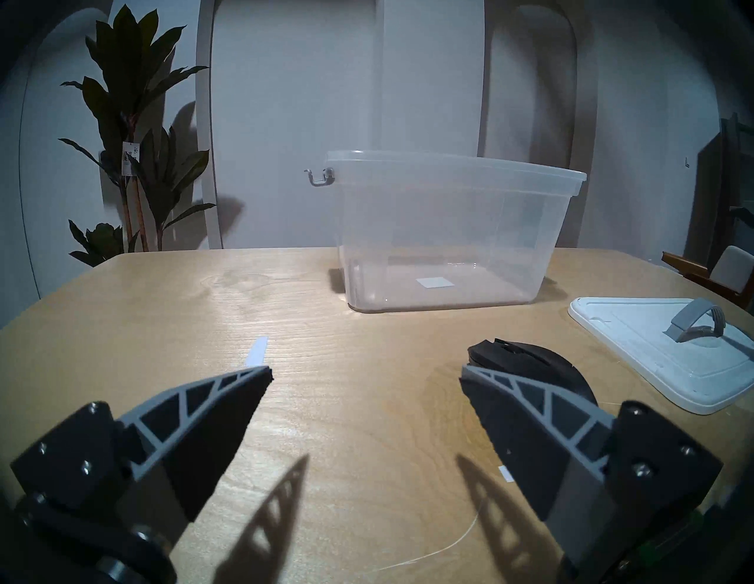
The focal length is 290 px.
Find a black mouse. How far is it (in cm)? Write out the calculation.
Position in the image: (522, 359)
Edge pixels: (474, 345), (586, 381)
Size in pixels = sqrt((586 - 474)^2 + (381 - 345)^2) = 118 px
Actual size ≈ 7.9 cm
Distance from the camera = focal length * actual size / size in pixels = 290 * 7.9 / 118 = 19.4 cm
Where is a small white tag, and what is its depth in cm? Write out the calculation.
Position in the image: (430, 283)
Edge pixels: (419, 283), (449, 281)
Size in pixels = sqrt((449 - 419)^2 + (283 - 281)^2) = 30 px
Actual size ≈ 3.4 cm
Distance from the camera = focal length * actual size / size in pixels = 290 * 3.4 / 30 = 32.9 cm
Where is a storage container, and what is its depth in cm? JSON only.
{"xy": [443, 230], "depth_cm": 28.4}
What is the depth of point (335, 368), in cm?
22.5
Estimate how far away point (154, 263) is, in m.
0.453
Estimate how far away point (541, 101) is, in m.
1.528
